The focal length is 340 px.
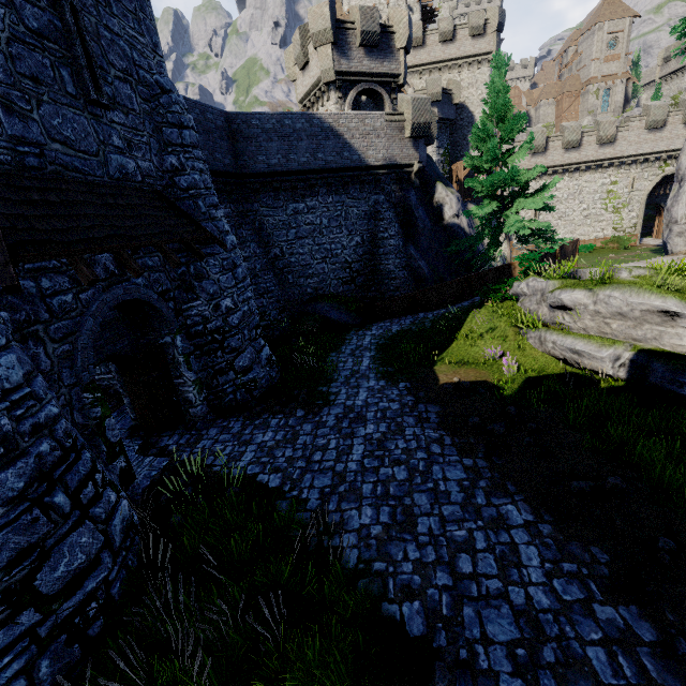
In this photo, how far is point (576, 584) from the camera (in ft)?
15.7

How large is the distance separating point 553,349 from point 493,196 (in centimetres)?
1058

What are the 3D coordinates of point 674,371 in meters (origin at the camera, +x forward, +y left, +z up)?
(7.89, -7.63, -0.65)

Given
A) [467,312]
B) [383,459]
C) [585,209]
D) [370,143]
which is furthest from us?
[585,209]

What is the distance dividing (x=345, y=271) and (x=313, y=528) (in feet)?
53.7

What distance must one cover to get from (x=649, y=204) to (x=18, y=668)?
51147 mm

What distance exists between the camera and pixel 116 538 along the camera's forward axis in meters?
5.61

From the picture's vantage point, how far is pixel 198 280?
1015 centimetres

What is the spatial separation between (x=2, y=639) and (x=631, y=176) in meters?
47.2

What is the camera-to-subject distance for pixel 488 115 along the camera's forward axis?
16688mm

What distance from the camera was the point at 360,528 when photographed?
6059mm

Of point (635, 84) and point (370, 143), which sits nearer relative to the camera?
point (370, 143)

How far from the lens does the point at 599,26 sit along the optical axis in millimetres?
60125

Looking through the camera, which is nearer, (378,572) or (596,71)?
(378,572)

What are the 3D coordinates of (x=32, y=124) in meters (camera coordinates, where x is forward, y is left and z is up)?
(5.91, 5.35, 3.76)

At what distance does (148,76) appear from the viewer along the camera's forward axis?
914cm

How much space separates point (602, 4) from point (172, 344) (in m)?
92.8

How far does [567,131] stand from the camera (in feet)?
104

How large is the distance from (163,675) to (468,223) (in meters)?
23.8

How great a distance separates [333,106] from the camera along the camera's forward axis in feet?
71.5

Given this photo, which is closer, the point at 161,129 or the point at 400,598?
the point at 400,598

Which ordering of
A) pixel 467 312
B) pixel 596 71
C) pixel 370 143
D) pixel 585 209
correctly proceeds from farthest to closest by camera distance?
pixel 596 71
pixel 585 209
pixel 370 143
pixel 467 312

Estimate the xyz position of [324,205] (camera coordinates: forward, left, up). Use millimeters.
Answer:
(18906, 1034, 7592)
